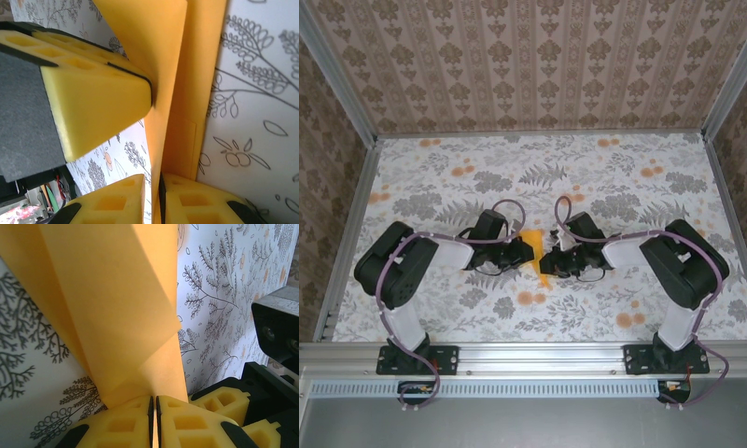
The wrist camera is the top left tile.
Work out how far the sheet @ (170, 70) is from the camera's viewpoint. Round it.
About 7 cm
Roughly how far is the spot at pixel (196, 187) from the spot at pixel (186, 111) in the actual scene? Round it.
About 3 cm
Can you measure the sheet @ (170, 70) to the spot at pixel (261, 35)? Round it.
About 3 cm
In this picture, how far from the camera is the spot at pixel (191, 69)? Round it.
About 7 cm
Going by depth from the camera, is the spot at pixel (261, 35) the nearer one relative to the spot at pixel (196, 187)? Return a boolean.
True
